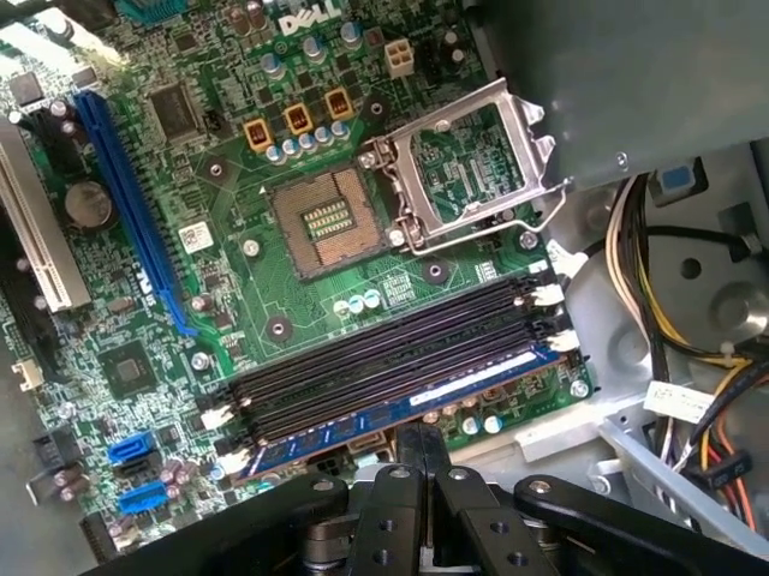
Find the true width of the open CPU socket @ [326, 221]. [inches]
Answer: About 1.6 inches.
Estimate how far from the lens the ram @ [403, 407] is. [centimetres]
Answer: About 19.3 centimetres.
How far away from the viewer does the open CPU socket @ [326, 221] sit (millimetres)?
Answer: That's 210 millimetres.
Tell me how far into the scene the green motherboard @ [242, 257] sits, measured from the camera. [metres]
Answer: Maybe 0.213 metres.
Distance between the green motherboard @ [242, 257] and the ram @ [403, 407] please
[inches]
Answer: About 3.8 inches.
